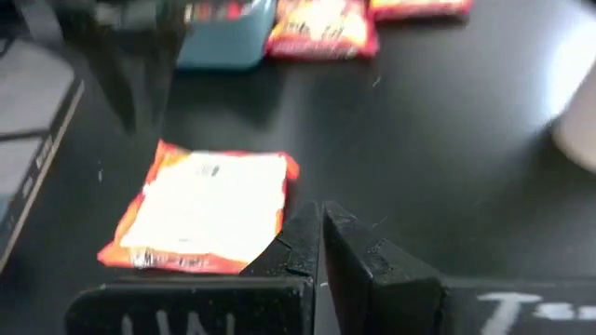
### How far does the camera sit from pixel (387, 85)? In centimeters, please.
35.6 centimeters

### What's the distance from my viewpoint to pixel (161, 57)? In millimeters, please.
202 millimeters

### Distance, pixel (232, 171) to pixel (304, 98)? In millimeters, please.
138 millimeters

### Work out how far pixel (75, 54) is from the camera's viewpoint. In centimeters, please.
18.5 centimeters

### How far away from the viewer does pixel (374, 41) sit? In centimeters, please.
38.8 centimeters

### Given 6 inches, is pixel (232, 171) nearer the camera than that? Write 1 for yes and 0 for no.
0

